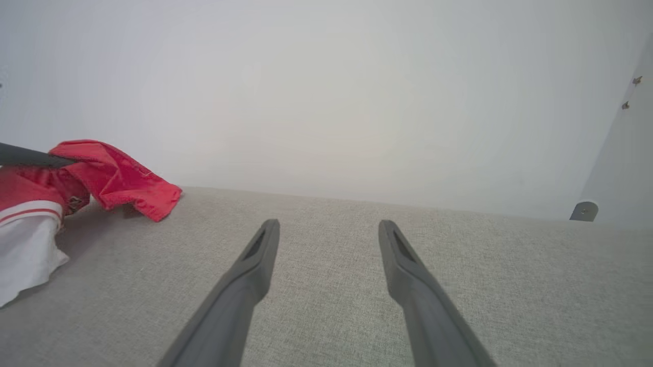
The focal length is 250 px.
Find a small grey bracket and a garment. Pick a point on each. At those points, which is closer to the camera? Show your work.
Small grey bracket: pixel (584, 209), depth ≈ 41.7 cm
Garment: pixel (118, 178), depth ≈ 33.7 cm
Compare the depths: 33.7 < 41.7
Closer: garment
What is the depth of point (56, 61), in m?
0.580
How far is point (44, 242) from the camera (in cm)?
25.8
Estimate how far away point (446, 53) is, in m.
0.368
